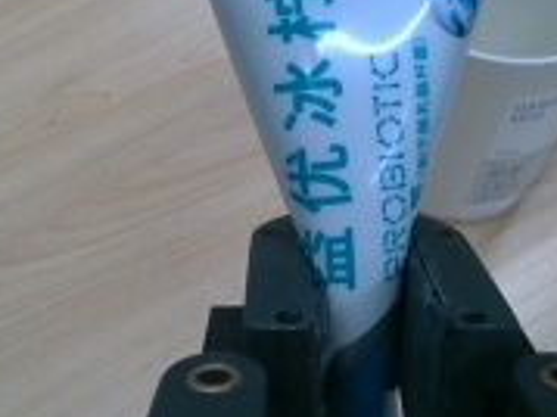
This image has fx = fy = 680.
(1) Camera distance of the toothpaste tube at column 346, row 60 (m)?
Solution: 0.079 metres
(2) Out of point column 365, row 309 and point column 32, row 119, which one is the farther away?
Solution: point column 32, row 119
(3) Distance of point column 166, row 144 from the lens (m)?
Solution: 0.300 metres
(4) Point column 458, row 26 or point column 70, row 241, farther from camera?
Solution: point column 70, row 241
